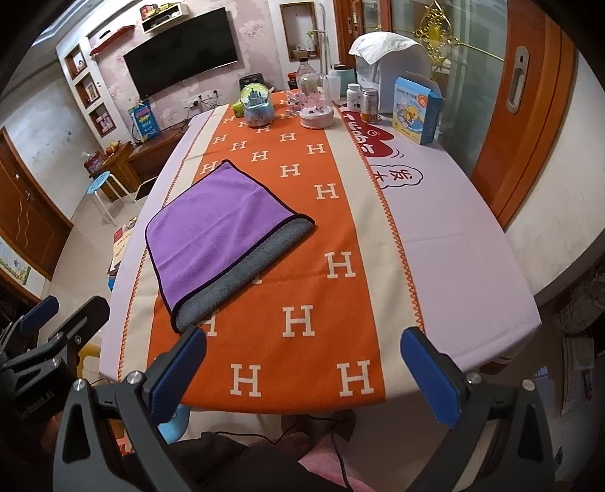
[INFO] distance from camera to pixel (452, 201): 0.413 m
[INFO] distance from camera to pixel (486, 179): 0.408 m
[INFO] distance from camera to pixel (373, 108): 0.570 m
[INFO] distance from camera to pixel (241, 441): 0.796 m
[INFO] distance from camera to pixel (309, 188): 0.469 m
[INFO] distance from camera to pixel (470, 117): 0.503 m
